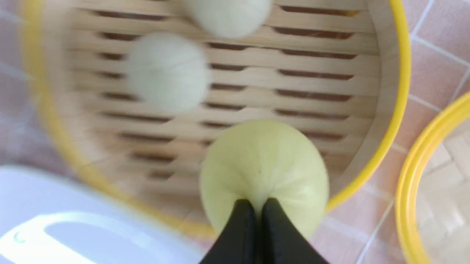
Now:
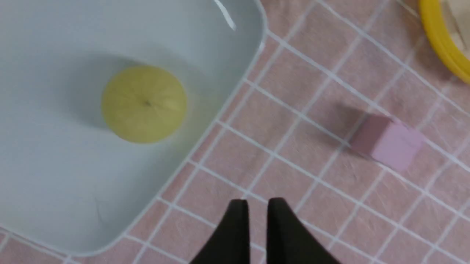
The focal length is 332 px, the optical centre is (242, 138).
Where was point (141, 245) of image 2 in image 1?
out of view
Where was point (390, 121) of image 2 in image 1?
out of view
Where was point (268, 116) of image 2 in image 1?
out of view
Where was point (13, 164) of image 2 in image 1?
out of view
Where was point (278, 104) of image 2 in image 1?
out of view
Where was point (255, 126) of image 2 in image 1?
out of view
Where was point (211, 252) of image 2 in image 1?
on the gripper
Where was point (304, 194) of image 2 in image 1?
out of view
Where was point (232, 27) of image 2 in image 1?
out of view
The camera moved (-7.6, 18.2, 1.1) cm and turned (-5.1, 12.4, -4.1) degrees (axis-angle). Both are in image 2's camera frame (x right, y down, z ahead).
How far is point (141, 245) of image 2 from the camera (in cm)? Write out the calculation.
In image 1: out of view, so can't triangulate
Depth by eye ≈ 28.2 cm
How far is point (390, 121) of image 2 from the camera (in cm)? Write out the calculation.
In image 1: out of view, so can't triangulate
Depth by eye ≈ 25.5 cm
